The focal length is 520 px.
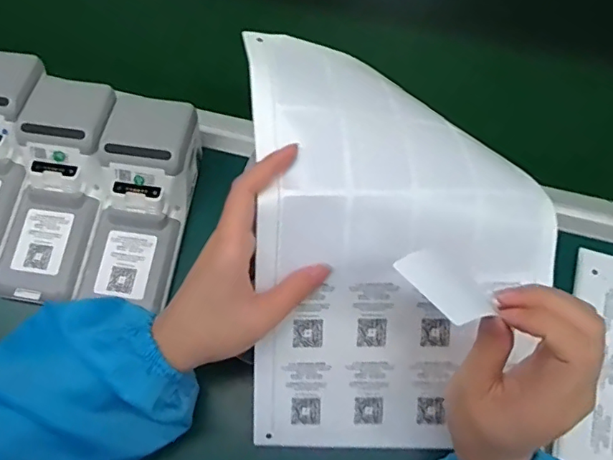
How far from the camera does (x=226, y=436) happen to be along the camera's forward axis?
0.43 metres

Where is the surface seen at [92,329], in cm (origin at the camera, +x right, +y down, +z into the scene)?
(-14.8, 6.8, 34.4)

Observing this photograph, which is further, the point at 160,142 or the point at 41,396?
the point at 160,142

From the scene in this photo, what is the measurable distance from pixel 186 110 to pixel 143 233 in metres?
0.12

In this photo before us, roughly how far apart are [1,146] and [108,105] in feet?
0.37

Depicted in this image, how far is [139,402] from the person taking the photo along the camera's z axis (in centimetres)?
33.9

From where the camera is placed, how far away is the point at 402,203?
370 mm

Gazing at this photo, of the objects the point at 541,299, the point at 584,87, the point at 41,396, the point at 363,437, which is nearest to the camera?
the point at 541,299

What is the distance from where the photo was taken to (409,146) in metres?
0.39

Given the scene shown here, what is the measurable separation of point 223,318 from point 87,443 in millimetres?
133

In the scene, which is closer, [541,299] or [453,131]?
[541,299]

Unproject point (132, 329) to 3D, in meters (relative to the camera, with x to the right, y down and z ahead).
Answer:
(-0.123, 0.070, 0.354)

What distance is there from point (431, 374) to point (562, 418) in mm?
119

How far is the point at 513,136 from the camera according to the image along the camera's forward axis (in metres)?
0.92

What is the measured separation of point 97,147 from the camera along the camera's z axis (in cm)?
44.6

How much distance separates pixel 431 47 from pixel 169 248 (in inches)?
27.08

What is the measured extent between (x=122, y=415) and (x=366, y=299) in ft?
0.64

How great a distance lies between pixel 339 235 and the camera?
14.66 inches

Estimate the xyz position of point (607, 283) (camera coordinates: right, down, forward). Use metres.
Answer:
(0.258, 0.047, 0.465)

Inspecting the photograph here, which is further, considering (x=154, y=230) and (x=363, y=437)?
(x=154, y=230)

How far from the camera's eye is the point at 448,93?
0.96 meters

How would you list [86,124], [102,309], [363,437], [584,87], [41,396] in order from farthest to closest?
[584,87] > [86,124] > [363,437] > [102,309] > [41,396]

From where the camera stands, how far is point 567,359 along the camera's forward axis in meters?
0.28
